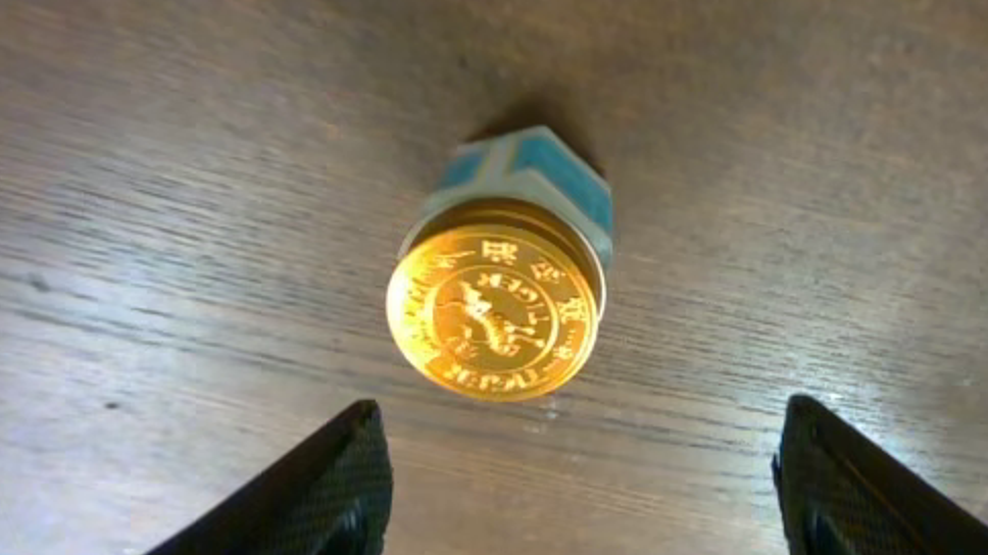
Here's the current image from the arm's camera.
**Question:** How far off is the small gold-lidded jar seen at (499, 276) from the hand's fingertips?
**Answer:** Approximately 1.3 in.

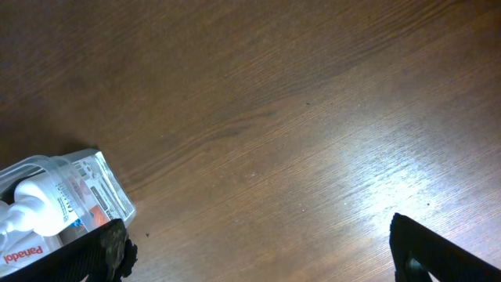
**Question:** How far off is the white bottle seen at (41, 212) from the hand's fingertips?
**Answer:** Approximately 10.0 in.

